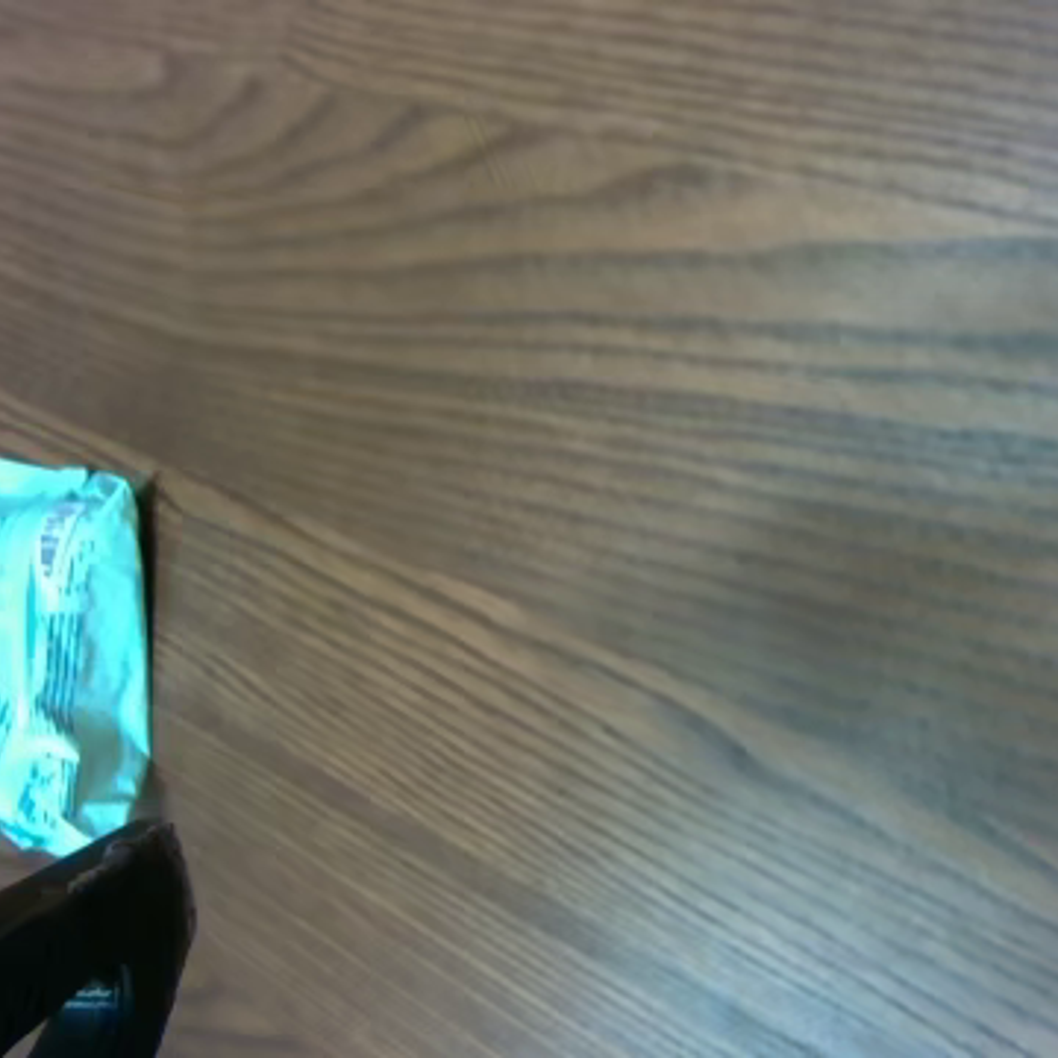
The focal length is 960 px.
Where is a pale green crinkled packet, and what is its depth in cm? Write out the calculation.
Pixel: (48, 648)
Edges: (49, 471), (49, 850)
Size in pixels = 850 - 471 = 379 px
Actual size: about 12.3 cm
Depth = focal length * actual size / size in pixels = 960 * 12.3 / 379 = 31.2 cm
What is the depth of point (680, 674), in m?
0.234
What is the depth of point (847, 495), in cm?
21.3
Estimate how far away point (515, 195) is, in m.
0.242
